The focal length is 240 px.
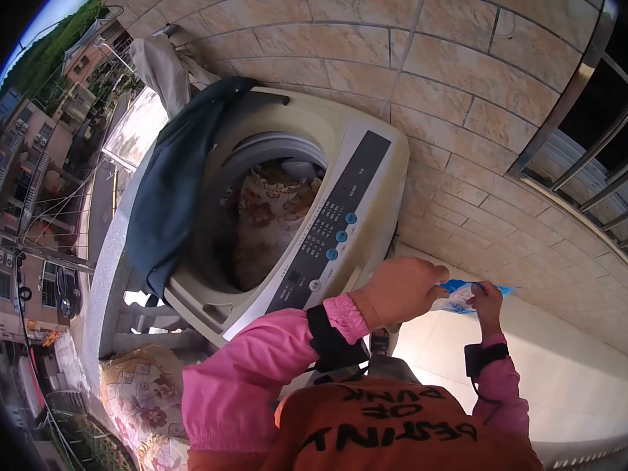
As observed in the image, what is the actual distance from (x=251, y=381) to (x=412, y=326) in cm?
112.7

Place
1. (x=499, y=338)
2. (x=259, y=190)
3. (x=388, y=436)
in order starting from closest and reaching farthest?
(x=388, y=436) < (x=499, y=338) < (x=259, y=190)

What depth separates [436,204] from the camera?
743 mm

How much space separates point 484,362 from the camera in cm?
34.9

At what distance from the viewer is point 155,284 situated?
1.408ft

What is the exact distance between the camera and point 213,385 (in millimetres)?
191

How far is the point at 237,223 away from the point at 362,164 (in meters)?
0.530

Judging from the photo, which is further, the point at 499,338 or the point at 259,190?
the point at 259,190

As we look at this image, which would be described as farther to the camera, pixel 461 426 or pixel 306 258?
pixel 306 258

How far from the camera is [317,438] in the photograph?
0.176 m

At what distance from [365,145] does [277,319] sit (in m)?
0.332

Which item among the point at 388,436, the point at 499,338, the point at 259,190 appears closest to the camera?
the point at 388,436

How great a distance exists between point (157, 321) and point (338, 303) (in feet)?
4.001

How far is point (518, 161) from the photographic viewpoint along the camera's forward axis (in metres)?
0.357

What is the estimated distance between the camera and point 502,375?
0.291 meters

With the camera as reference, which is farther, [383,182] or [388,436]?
[383,182]

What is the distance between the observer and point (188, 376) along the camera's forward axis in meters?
0.201

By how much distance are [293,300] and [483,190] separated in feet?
1.808

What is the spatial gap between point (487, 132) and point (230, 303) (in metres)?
0.595

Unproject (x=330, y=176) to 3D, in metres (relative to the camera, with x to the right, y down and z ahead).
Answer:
(0.028, -0.102, 0.411)

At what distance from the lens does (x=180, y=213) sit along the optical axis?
1.472 ft

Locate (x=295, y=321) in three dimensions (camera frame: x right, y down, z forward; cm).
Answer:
(-2.1, 9.6, 25.6)

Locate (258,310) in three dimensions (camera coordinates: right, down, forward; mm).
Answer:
(-93, 123, 378)
